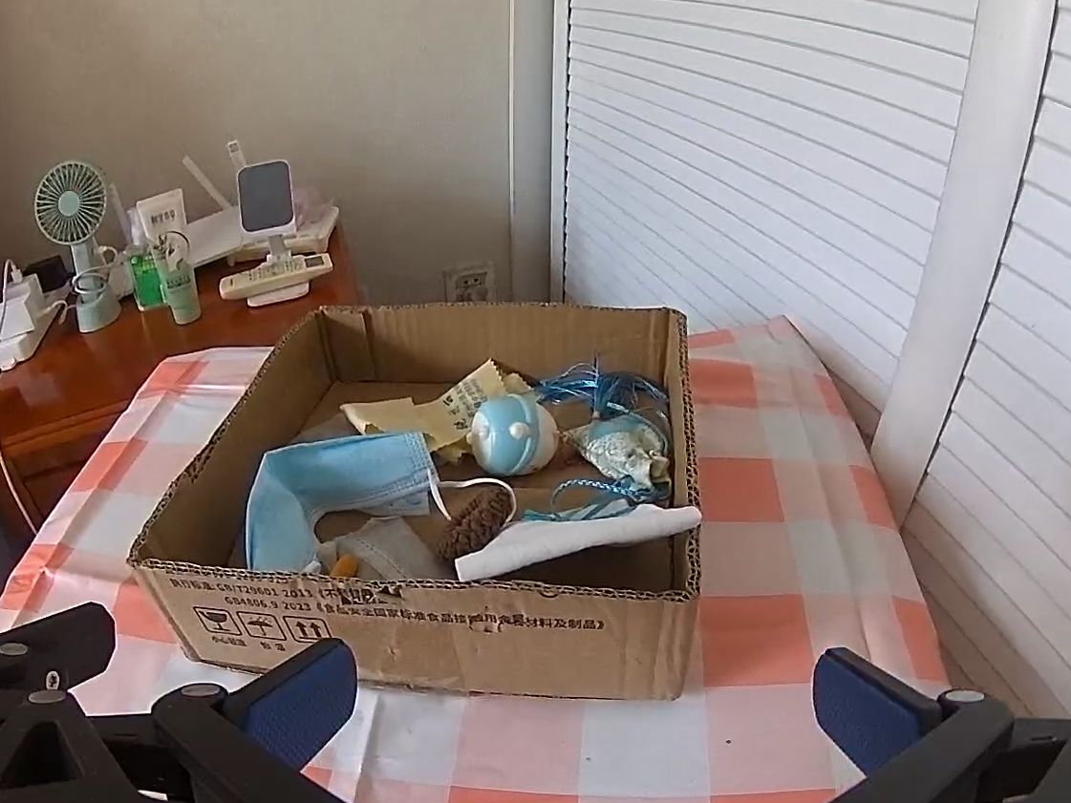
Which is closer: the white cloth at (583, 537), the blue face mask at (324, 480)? white cloth
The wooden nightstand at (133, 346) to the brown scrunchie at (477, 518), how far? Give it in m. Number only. 0.580
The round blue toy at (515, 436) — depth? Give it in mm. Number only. 382
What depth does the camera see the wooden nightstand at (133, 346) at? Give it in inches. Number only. 26.6
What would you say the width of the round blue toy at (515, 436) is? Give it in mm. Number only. 49
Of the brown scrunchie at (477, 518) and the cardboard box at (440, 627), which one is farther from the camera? brown scrunchie
